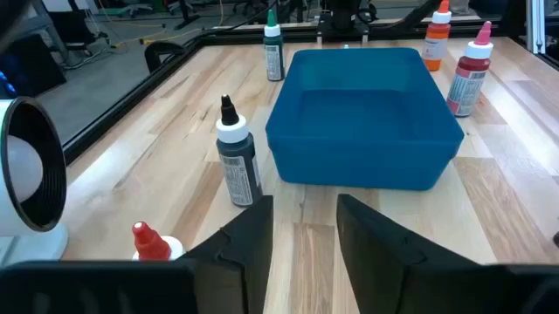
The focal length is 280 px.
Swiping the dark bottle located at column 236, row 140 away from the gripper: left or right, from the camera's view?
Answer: Left.
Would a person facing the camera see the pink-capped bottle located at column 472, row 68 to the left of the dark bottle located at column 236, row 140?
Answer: Yes.
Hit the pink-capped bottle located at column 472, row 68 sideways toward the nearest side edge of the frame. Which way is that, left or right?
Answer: Right.
